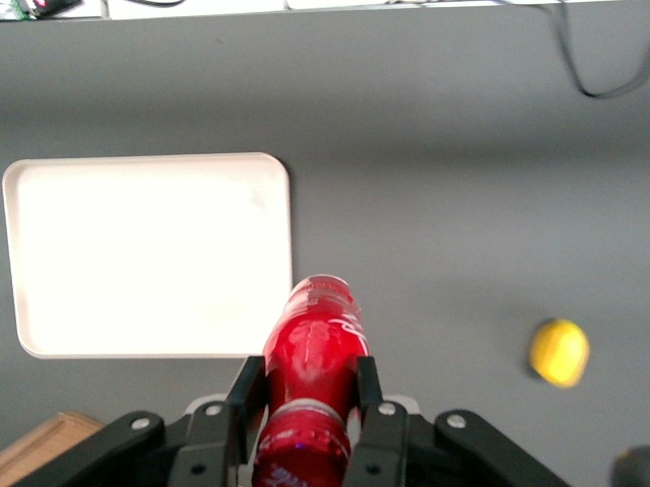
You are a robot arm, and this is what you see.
Check whether the distance from the camera to the bottle near (316, 346) is below 21cm.
=> Yes
At what distance from the camera does point (219, 310) appear, in centimeters? Tell me briefly.
=> From the viewpoint of this photo, point (219, 310) is 52.0cm away.
Tell me: point (500, 445) or point (233, 267), which is nearer the camera? Tell me briefly.
=> Checking point (500, 445) against point (233, 267), the one with less depth is point (500, 445).
